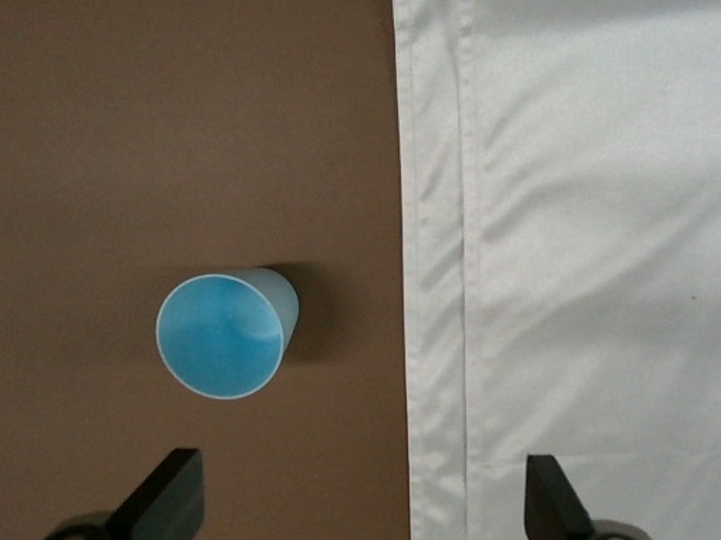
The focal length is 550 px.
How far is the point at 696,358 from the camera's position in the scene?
1.227 ft

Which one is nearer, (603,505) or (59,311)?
(603,505)

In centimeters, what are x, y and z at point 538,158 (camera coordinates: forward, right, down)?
(36.4, 12.0, -7.5)

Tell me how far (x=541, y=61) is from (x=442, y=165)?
92 mm

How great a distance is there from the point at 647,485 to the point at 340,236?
29.3 cm

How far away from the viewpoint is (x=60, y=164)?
40.7 centimetres

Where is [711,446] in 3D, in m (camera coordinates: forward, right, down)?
(0.383, 0.257, 0.130)

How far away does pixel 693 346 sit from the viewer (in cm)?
37.3

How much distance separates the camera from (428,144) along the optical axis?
1.221ft

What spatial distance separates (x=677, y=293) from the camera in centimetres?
36.8

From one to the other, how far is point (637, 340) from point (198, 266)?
0.320 m

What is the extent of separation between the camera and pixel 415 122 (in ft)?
1.216

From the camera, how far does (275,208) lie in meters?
0.394

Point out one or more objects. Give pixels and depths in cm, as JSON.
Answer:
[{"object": "cloth", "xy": [623, 265], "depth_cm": 36.9}, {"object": "blue cup", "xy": [225, 334], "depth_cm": 40.1}]

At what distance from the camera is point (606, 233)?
0.367m

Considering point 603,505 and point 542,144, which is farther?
point 603,505

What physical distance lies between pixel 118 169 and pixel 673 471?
1.507 ft

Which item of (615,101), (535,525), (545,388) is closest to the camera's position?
(535,525)
